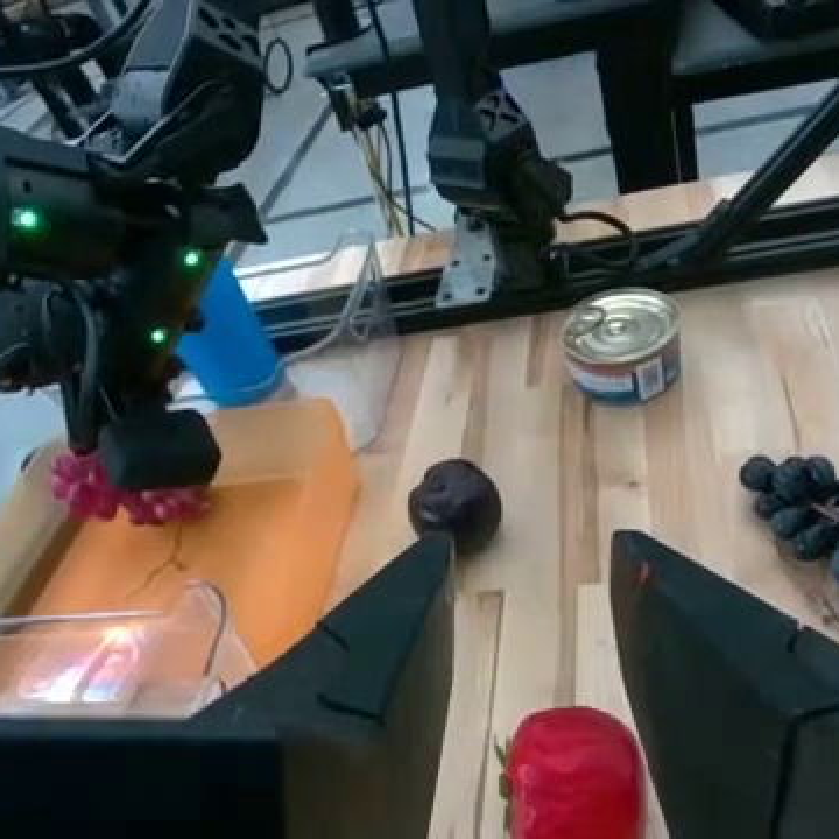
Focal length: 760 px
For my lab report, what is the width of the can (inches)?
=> 3.2
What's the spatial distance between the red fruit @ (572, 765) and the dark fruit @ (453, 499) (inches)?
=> 7.2
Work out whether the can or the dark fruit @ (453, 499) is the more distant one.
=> can
